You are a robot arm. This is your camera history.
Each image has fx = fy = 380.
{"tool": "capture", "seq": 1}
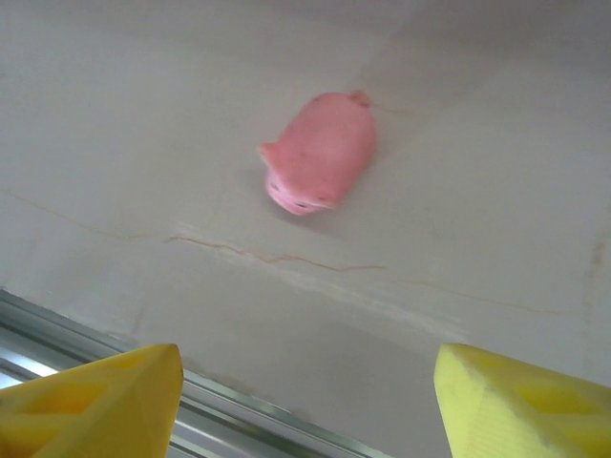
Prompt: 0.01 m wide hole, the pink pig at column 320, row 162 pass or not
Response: No.

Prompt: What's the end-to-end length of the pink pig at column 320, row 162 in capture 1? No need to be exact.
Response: 0.05 m.

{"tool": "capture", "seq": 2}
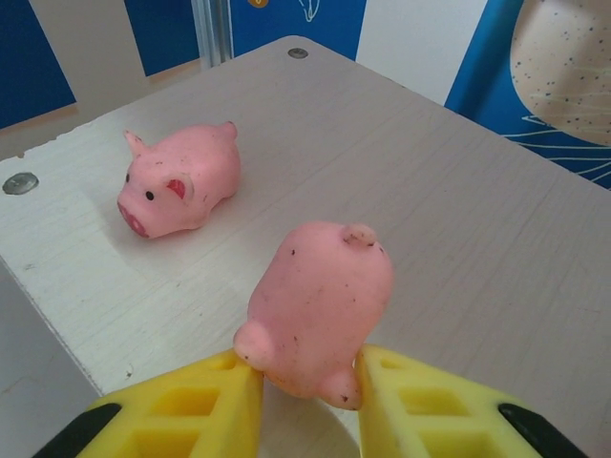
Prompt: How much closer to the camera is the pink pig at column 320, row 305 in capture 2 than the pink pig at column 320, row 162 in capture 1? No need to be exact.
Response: 0.05 m.

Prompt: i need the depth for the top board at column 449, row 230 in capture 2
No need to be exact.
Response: 0.15 m.

